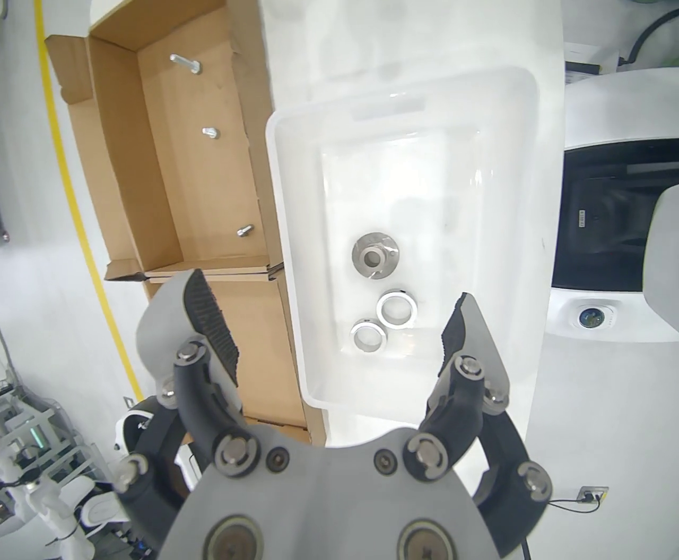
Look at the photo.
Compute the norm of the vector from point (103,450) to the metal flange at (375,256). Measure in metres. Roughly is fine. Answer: 3.78
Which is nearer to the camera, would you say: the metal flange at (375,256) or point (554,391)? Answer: metal flange at (375,256)
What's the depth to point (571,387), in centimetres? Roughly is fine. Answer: 91
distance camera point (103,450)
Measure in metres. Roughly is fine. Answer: 2.49
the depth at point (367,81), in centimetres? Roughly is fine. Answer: 26
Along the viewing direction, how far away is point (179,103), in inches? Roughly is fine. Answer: 13
